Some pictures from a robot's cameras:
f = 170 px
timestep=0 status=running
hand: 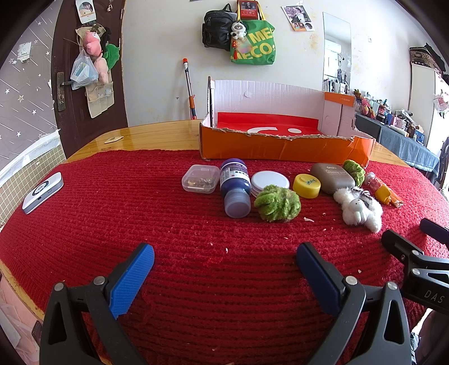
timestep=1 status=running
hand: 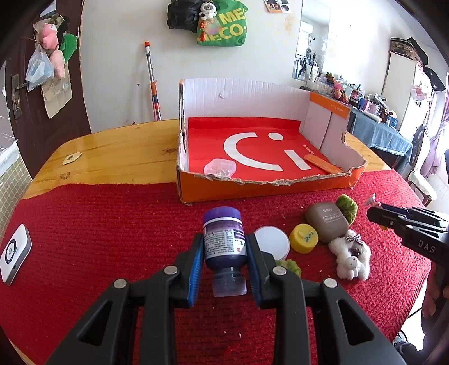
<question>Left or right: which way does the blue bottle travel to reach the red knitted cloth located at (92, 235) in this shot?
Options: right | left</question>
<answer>left</answer>
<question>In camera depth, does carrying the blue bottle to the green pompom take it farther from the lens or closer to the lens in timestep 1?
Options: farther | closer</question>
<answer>farther</answer>
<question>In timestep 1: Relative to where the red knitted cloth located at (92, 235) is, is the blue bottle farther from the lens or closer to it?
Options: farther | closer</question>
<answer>closer</answer>
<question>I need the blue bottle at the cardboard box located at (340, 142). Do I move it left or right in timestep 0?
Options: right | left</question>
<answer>right</answer>
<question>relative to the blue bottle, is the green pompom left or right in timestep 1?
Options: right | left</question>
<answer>right</answer>
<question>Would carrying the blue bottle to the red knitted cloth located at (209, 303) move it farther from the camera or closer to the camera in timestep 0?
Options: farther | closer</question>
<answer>closer</answer>
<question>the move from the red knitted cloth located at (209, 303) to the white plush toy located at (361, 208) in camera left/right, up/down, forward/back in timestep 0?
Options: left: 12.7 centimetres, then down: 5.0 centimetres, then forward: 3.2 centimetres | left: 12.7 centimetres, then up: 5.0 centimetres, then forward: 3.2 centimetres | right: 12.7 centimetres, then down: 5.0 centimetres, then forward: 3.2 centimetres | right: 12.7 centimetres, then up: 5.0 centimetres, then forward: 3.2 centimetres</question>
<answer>right: 12.7 centimetres, then up: 5.0 centimetres, then forward: 3.2 centimetres</answer>
